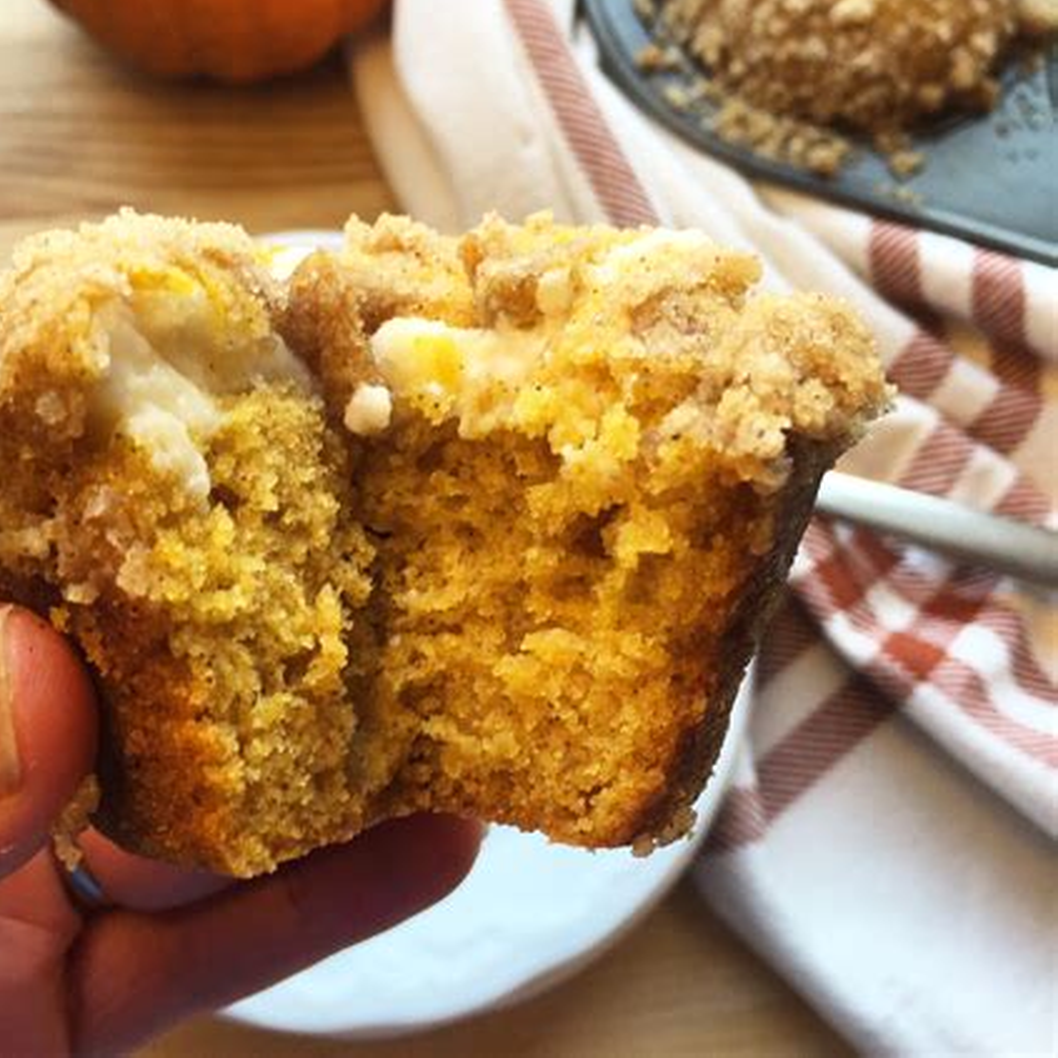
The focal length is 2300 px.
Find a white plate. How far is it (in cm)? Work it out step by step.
Pixel: (488, 921)
Edges: (308, 1034), (744, 689)
Size in pixels = sqrt((744 - 308)^2 + (1034 - 689)^2) = 556 px
Actual size ≈ 10.5 cm
Depth = focal length * actual size / size in pixels = 2300 * 10.5 / 556 = 43.4 cm
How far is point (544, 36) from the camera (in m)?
0.48
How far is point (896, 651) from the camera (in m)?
0.45
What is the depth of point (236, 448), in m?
0.31
